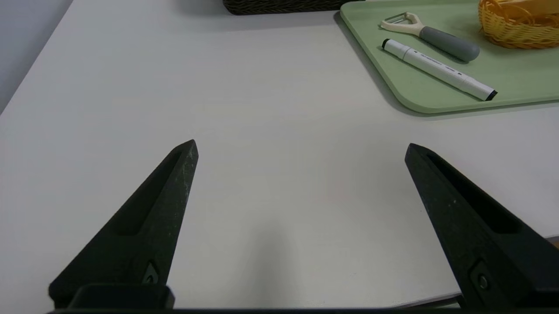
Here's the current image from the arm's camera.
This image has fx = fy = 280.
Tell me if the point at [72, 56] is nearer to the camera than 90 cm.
yes
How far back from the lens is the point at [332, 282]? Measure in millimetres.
197 mm
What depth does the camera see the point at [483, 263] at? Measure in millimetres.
75 mm
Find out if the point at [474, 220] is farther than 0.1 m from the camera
no
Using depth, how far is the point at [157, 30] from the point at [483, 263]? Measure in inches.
18 in
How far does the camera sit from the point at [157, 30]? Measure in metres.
0.41 m
